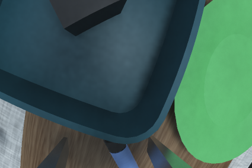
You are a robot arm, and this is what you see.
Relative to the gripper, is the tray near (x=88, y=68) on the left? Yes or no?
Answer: Yes
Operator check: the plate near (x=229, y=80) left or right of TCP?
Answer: Right
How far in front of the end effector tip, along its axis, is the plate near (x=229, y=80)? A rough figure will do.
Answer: ~1 cm
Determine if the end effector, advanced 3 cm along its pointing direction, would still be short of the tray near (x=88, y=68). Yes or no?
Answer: No
